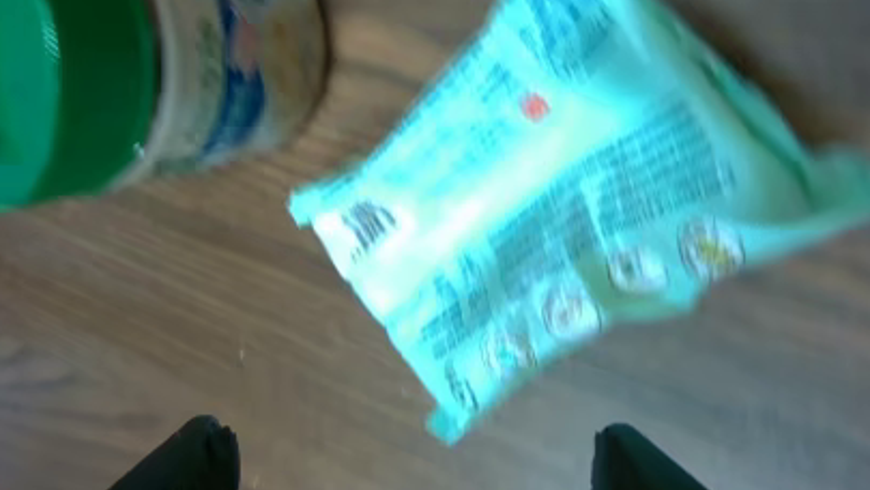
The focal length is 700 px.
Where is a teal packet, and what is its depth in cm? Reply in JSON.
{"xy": [591, 175], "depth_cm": 13.7}
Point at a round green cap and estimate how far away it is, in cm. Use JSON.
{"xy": [9, 29], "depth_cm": 13.1}
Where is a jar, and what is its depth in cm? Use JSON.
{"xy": [95, 39], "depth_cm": 13.3}
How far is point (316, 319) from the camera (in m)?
0.22
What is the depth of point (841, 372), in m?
0.15
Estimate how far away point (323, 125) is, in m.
0.20
